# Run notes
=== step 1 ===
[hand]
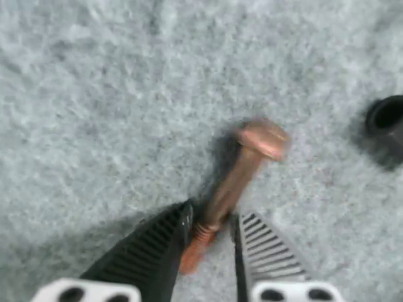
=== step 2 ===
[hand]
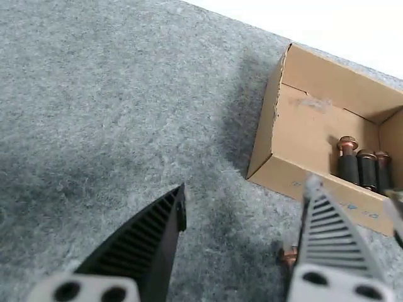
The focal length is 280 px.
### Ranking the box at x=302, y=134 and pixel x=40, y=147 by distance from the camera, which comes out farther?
box at x=302, y=134

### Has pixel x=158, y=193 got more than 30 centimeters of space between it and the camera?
nope

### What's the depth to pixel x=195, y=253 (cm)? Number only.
21.2

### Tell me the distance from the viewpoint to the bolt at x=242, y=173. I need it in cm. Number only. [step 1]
10.8

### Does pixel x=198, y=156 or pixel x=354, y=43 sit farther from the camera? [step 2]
pixel x=354, y=43

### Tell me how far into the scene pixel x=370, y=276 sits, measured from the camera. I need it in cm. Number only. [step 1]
16.2

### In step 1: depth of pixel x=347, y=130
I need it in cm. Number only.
11.9

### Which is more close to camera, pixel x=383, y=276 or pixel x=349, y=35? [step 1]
pixel x=349, y=35

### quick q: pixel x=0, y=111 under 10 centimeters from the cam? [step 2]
nope

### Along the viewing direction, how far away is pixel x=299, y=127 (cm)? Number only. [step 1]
11.5

